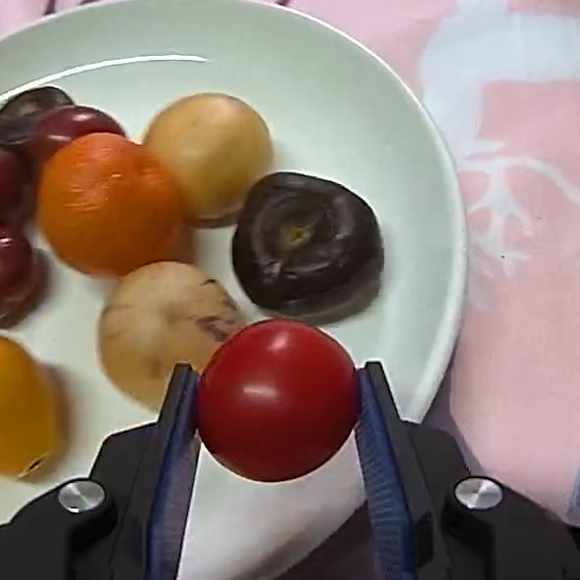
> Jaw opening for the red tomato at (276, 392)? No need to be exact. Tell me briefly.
Edge to edge, the red tomato at (276, 392) spans 0.03 m.
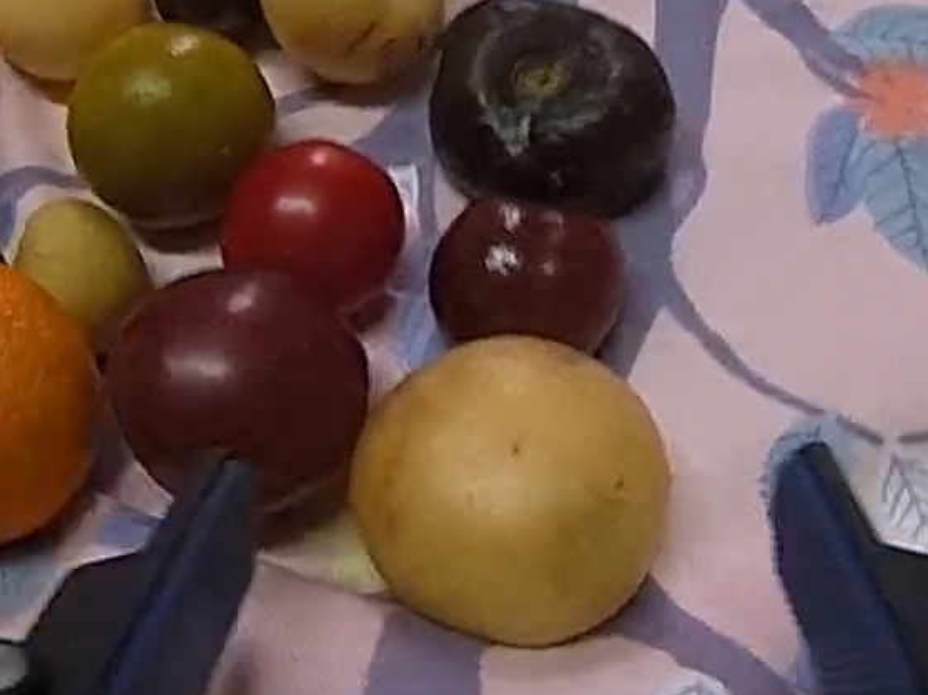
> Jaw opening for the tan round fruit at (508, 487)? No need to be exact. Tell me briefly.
Edge to edge, the tan round fruit at (508, 487) spans 0.04 m.
